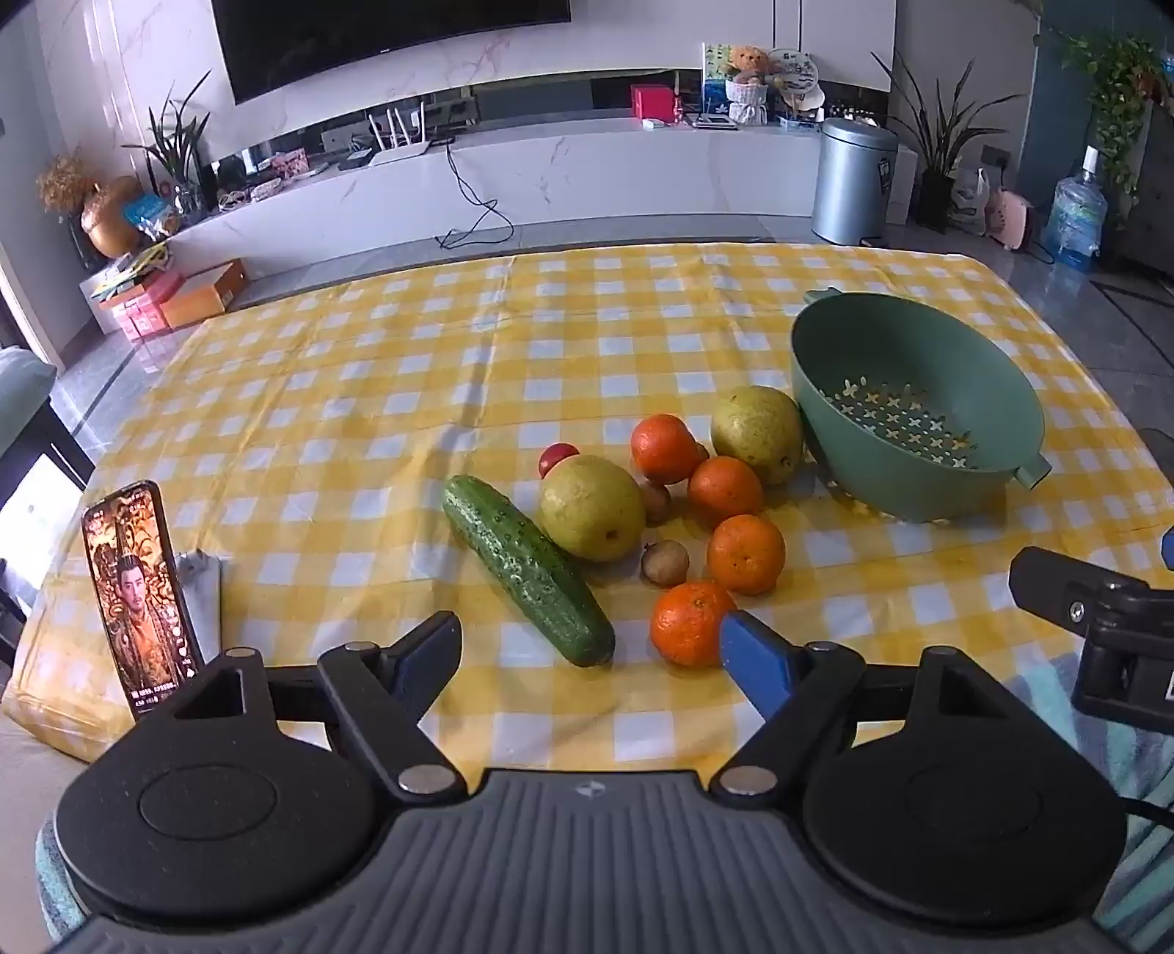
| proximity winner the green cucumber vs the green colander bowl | green cucumber |
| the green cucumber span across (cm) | 4 |
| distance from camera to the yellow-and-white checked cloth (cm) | 43 |
